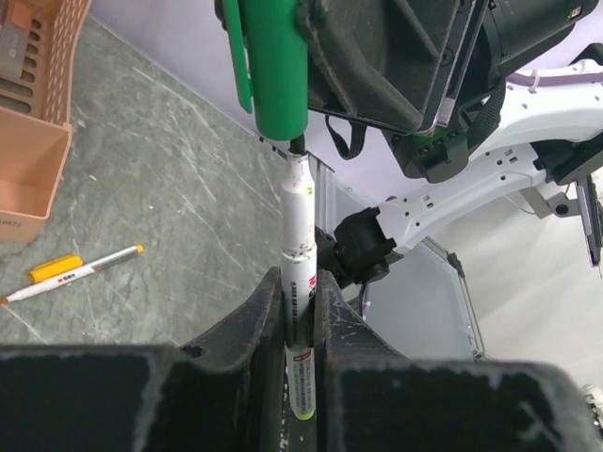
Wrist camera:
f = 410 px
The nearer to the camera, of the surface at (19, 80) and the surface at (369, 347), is the surface at (369, 347).
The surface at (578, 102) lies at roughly 12.9 inches from the camera.
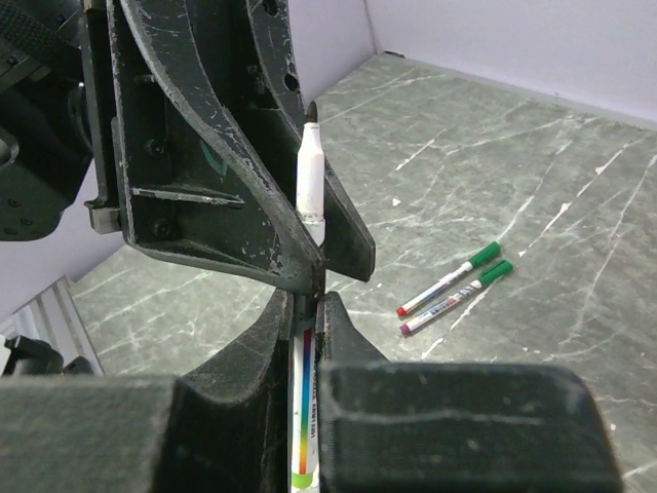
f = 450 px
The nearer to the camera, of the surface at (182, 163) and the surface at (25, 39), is the surface at (182, 163).
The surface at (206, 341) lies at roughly 22.1 inches from the camera.
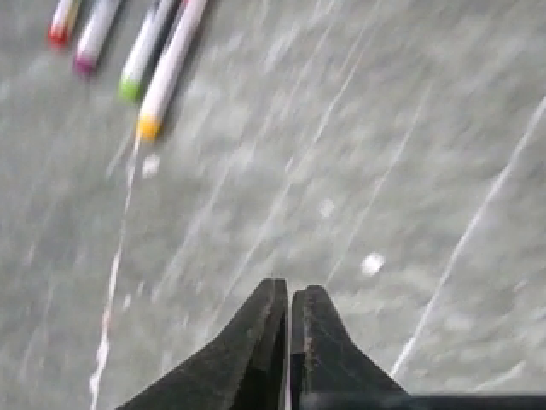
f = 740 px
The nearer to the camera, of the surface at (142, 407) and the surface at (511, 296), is the surface at (142, 407).
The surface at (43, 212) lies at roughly 14.0 inches from the camera.
